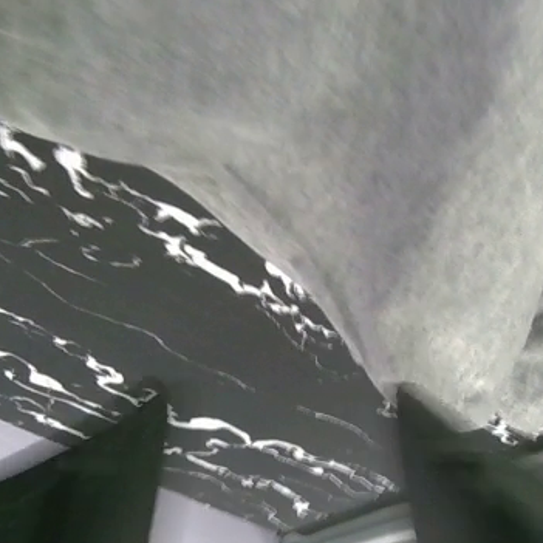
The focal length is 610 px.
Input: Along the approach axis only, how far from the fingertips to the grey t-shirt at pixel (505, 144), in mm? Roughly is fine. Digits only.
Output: 22
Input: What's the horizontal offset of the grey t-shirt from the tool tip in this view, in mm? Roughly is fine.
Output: right: 44
